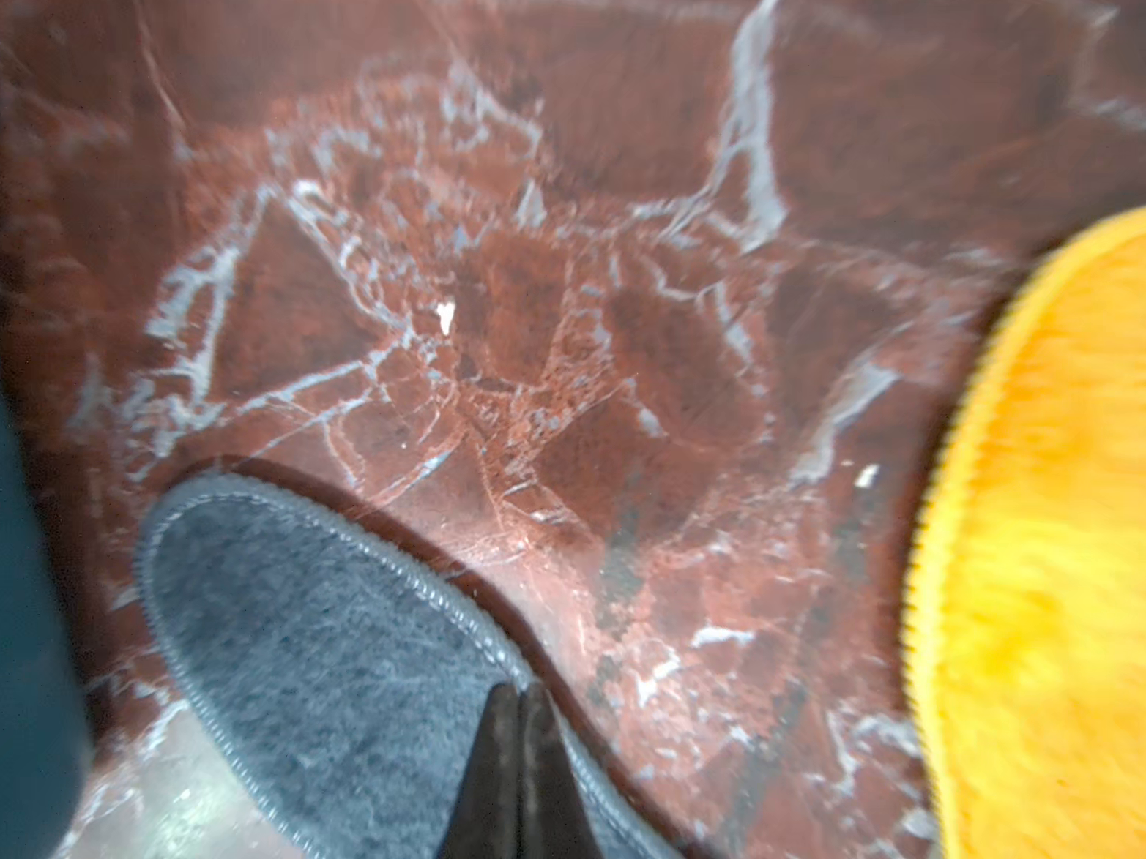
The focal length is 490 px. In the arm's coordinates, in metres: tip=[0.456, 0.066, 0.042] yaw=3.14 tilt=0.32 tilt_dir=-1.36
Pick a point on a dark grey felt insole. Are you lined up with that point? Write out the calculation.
Dark grey felt insole: at (335, 662)
Going straight down, the gripper lands at: (523, 617)
Error right in the image ≈ -0.048 m
Error up in the image ≈ -0.012 m
Image right, in the arm's axes = (cos(yaw), sin(yaw)) = (cos(3.14), sin(3.14)) = (-1.000, 0.002)
Image up, in the arm's axes = (-sin(yaw), cos(yaw)) = (-0.002, -1.000)
Move = error right × image right + error up × image up = -0.048 × (-1.000, 0.002) + (-0.012) × (-0.002, -1.000) = (0.048, 0.012) m
Target = tip + move = (0.456, 0.066) + (0.048, 0.012) = (0.504, 0.078) m
Length of the move = √(0.048² + 0.012²) = 0.049 m
Lined up (within 0.02 m)? 0.049 ≥ 0.02, so no
